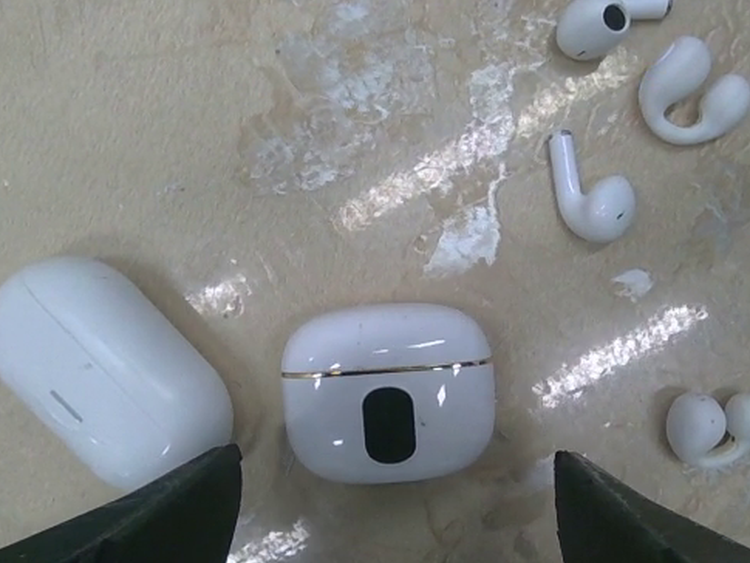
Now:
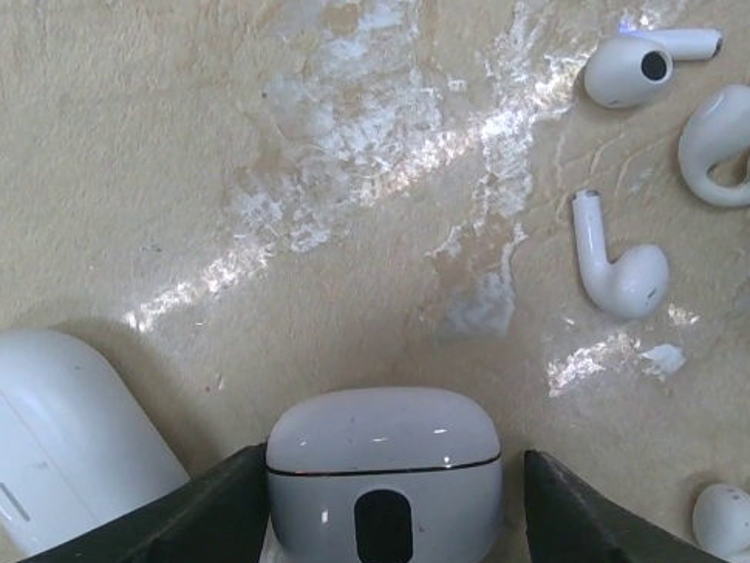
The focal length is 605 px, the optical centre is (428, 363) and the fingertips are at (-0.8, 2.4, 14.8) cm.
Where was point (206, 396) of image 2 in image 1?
[225, 321]
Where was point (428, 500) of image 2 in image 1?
[429, 396]
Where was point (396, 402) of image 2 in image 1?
[398, 313]
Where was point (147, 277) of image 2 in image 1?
[172, 214]
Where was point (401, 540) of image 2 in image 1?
[404, 434]
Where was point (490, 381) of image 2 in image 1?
[481, 304]
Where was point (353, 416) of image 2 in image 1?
[359, 323]
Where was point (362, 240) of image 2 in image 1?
[365, 179]
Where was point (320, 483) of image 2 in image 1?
[331, 383]
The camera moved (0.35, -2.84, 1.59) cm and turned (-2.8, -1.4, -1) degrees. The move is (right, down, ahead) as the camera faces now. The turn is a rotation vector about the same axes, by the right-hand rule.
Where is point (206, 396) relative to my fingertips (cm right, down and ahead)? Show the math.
Match in image 1: (225, 321)
Lens distortion: small
Without the rotation = (225, 321) rotated by (2.8, 1.4, 1) degrees = (241, 288)
Parallax in y = 288 - 396 = -108 px
Pixels from centre = 288 - 363 = -75 px
Depth = (focal length × move down - pixels from centre × move ahead) / parallax = (605 × (-2.84) - (-75) × 1.59) / (-108) = (-1718.2 - (-119.25)) / (-108) = -1598.95 / (-108) = 14.8 cm
Right of the camera = (x - centre x) × depth / focal length = (206 - 428) × 14.8 / 605 = -5.4 cm
Down from the camera = (y - centre y) × depth / focal length = (396 - 363) × 14.8 / 605 = 0.8 cm
From the fingertips = (right, down, depth) - fingertips = (-5.4, 0.8, 14.8) - (-0.8, 2.4, 14.8) = (-4.6, -1.6, 0.0) cm
Between the fingers? maybe
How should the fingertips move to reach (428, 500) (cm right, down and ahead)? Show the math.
Match in image 1: (429, 396)
Lens distortion: small
Without the rotation = (429, 396) rotated by (2.8, 1.4, 1) degrees = (443, 367)
Parallax in y = 367 - 500 = -133 px
Pixels from centre = 367 - 363 = 4 px
Depth = (focal length × move down - pixels from centre × move ahead) / parallax = (605 × (-2.84) - 4 × 1.59) / (-133) = (-1718.2 - 6.36) / (-133) = -1724.56 / (-133) = 13.0 cm
Right of the camera = (x - centre x) × depth / focal length = (428 - 428) × 13.0 / 605 = 0.0 cm
Down from the camera = (y - centre y) × depth / focal length = (500 - 363) × 13.0 / 605 = 2.9 cm
From the fingertips = (right, down, depth) - fingertips = (0.0, 2.9, 13.0) - (-0.8, 2.4, 14.8) = (0.8, 0.5, -1.8) cm
Between the fingers? maybe
